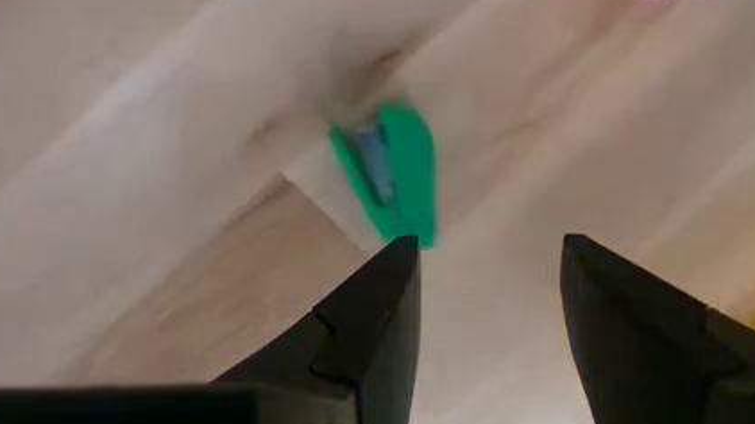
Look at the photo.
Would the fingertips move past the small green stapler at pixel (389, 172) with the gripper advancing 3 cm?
No.
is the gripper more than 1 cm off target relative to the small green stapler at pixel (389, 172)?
Yes.
